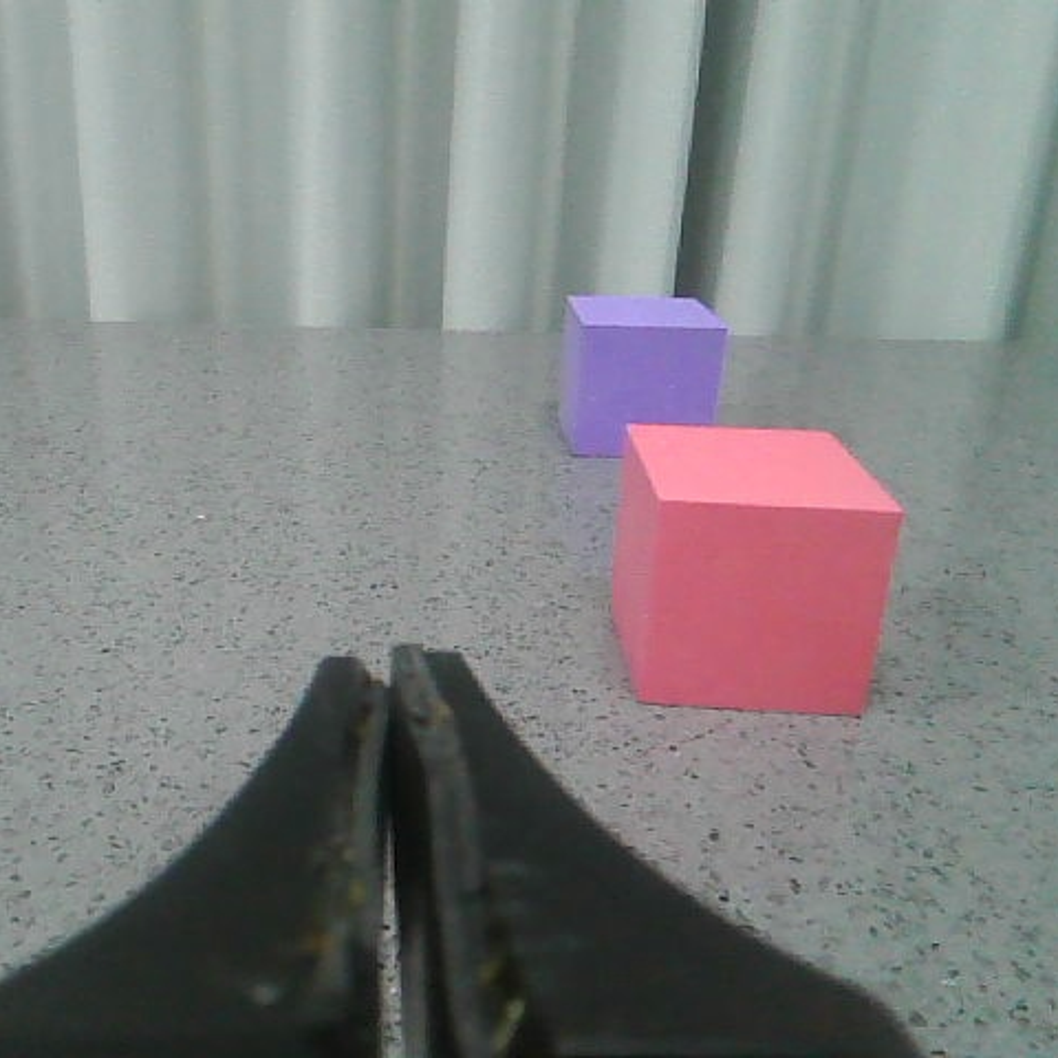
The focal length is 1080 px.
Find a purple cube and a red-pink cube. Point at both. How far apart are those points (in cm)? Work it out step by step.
Purple cube: at (644, 358), depth: about 45.5 cm
Red-pink cube: at (759, 534), depth: about 27.1 cm
Gap across the image: about 6.7 cm
Depth gap = 45.5 - 27.1 = 18.4 cm
Straight-line distance = sqrt(gap across the image^2 + depth gap^2) = sqrt(6.7^2 + 18.4^2) = 19.6 cm
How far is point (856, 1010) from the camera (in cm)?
6.0
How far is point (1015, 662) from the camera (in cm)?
31.5
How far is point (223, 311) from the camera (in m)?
0.715
